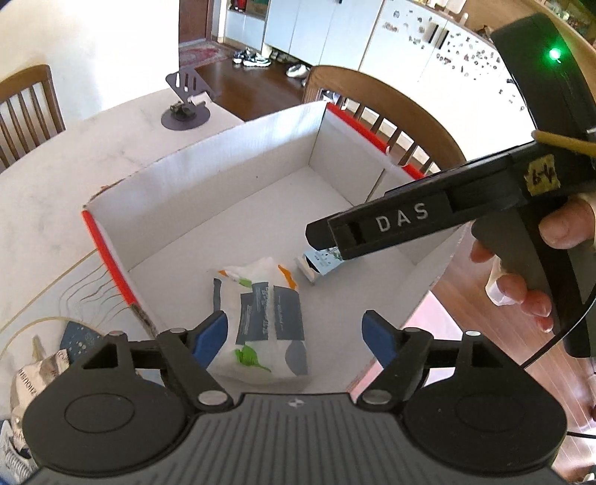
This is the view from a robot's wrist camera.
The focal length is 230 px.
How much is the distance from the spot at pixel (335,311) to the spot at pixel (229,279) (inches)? 4.5
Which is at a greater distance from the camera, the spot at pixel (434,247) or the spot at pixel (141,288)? spot at pixel (434,247)
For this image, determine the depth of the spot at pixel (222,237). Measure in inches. 10.2
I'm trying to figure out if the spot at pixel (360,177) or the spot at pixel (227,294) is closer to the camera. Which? spot at pixel (227,294)
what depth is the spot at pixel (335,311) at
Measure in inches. 9.6
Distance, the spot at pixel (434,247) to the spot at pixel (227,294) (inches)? 9.5
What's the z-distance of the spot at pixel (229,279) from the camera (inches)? 8.8
